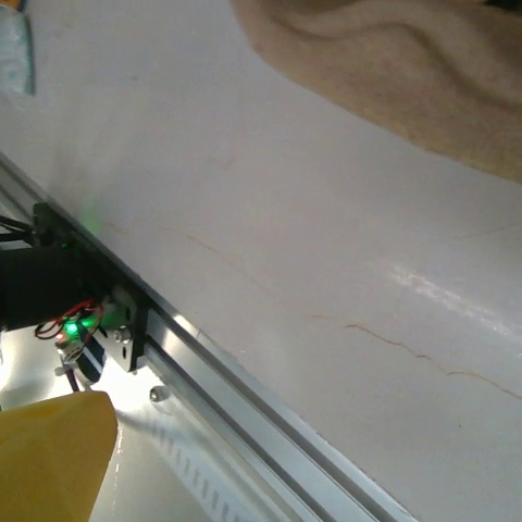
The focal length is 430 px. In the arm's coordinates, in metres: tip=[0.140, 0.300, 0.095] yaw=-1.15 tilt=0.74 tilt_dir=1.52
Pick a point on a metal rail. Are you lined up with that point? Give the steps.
Metal rail: at (194, 359)
Spot straight below the gripper: (466, 328)
Gap right in the image: about -0.177 m
Gap up in the image: about -0.059 m
Image right, in the arm's axes = (cos(yaw), sin(yaw)) = (cos(-1.15), sin(-1.15)) = (0.408, -0.913)
Image up, in the arm's axes = (-sin(yaw), cos(yaw)) = (0.913, 0.408)
Move = gap right * image right + gap up * image up = -0.177 * (0.408, -0.913) + (-0.059) * (0.913, 0.408) = (-0.126, 0.138) m
New position = tip + move = (0.140, 0.300) + (-0.126, 0.138) = (0.014, 0.438) m
Distance to move = sqrt((-0.126)^2 + 0.138^2) = 0.187 m
Lined up (within 0.02 m)? 0.187 >= 0.02, so no
